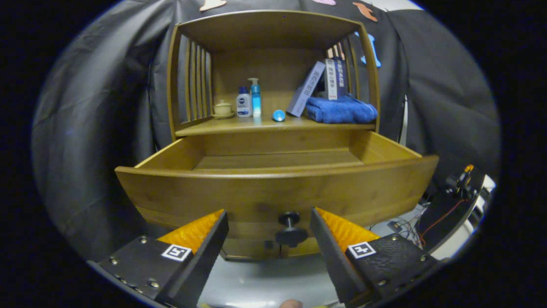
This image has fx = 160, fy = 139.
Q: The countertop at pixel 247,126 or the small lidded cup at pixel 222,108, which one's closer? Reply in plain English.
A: Weighing the small lidded cup at pixel 222,108 against the countertop at pixel 247,126 for camera distance, the nearer is the countertop.
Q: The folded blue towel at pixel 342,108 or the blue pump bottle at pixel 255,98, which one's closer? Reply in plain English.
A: Weighing the blue pump bottle at pixel 255,98 against the folded blue towel at pixel 342,108 for camera distance, the nearer is the folded blue towel.
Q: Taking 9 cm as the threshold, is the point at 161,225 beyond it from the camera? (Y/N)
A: Y
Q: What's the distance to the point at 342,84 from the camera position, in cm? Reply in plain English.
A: The camera is separated from the point at 342,84 by 48 cm.
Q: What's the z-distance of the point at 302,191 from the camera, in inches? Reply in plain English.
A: From the viewpoint of this photo, the point at 302,191 is 6 in away.
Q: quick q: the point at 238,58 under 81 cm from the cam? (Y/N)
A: Y
